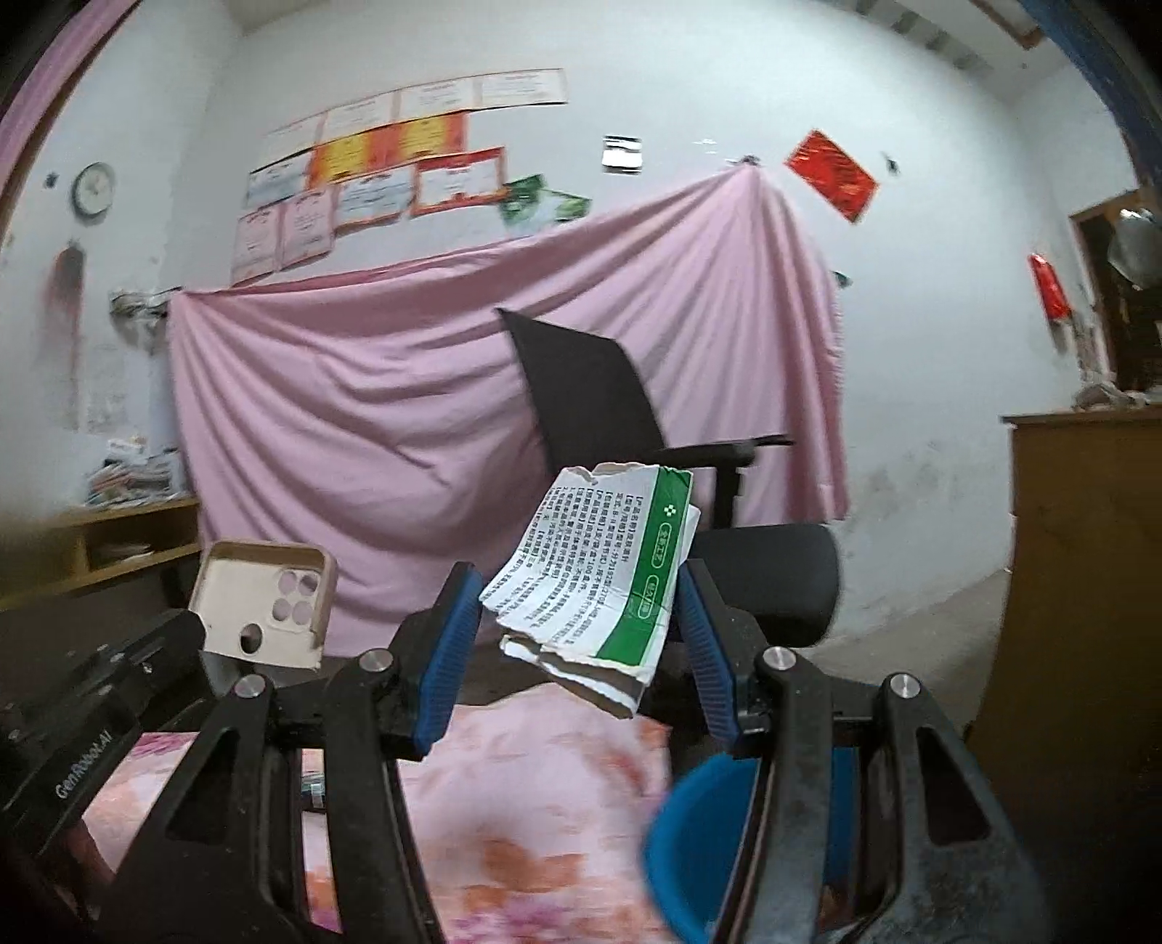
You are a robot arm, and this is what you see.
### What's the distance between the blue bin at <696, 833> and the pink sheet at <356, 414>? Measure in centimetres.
about 107.6 cm

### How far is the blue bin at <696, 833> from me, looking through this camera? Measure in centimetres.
about 25.6 cm

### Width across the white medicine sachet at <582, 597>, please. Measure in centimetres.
about 4.6 cm

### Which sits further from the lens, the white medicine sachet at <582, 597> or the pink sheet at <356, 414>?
the pink sheet

